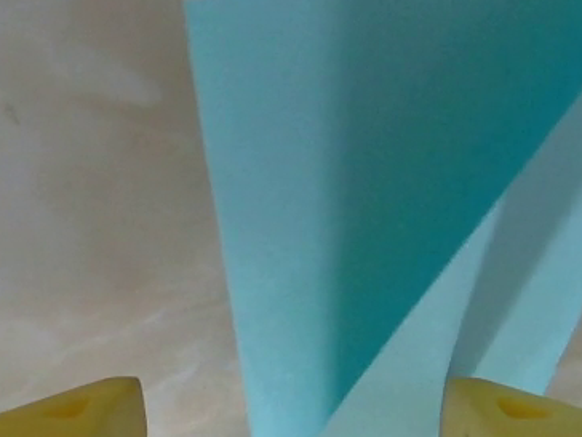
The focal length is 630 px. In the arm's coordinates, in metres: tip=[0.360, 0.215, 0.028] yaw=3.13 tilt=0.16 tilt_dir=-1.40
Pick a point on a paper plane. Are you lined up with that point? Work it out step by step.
Paper plane: at (418, 183)
Spot straight below the gripper: (295, 343)
Offset right in the picture ≈ 0.020 m
Offset up in the picture ≈ 0.030 m
Picture right, in the arm's axes = (cos(yaw), sin(yaw)) = (cos(3.13), sin(3.13)) = (-1.000, 0.012)
Picture up, in the arm's axes = (-sin(yaw), cos(yaw)) = (-0.012, -1.000)
Move = offset right × picture right + offset up × picture up = 0.020 × (-1.000, 0.012) + 0.030 × (-0.012, -1.000) = (-0.020, -0.030) m
Goal = tip + move = (0.360, 0.215) + (-0.020, -0.030) = (0.340, 0.185) m
Distance to move = √((-0.020)² + (-0.030)²) = 0.036 m
Lined up (within 0.02 m)? 0.036 ≥ 0.02, so no
